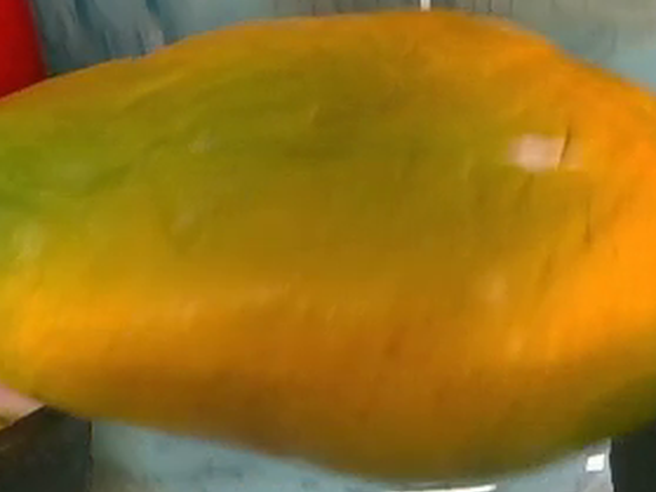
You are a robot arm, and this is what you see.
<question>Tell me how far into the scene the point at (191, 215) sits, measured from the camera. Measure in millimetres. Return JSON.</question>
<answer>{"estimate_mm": 112}</answer>
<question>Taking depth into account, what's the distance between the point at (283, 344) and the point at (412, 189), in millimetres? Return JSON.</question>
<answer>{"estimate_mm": 24}</answer>
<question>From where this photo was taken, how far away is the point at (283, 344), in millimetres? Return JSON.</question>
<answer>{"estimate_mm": 109}</answer>
